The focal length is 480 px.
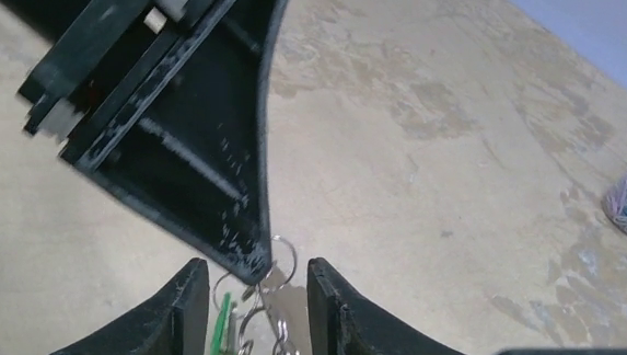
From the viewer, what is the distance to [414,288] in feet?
1.004

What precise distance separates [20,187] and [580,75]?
1.817ft

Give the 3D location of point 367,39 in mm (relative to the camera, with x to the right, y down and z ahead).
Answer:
(52, -138, 501)

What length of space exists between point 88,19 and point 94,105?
0.080 ft

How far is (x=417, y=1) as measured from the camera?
1.922 ft

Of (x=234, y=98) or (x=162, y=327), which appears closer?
(x=162, y=327)

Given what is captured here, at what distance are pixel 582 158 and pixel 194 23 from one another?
1.369 feet

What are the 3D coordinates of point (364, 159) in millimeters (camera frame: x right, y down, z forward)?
(39, -13, 378)

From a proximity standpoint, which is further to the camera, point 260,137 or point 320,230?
point 320,230

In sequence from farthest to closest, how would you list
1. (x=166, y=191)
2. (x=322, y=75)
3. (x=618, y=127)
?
(x=618, y=127) → (x=322, y=75) → (x=166, y=191)

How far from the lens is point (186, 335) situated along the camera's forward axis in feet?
0.305

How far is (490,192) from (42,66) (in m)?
0.345

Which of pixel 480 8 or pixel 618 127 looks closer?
pixel 618 127

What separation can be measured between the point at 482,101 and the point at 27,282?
40.9 centimetres

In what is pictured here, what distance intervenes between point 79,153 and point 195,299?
55 mm

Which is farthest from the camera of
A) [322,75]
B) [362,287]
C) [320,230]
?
[322,75]

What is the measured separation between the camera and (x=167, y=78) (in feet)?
0.435

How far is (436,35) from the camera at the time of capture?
539 mm

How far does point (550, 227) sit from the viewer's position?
37.5 cm

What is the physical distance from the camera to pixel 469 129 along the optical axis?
436 mm

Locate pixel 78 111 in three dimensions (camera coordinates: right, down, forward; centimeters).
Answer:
(-6.1, -1.7, 11.9)

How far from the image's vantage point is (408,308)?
295 mm

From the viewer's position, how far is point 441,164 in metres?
0.395
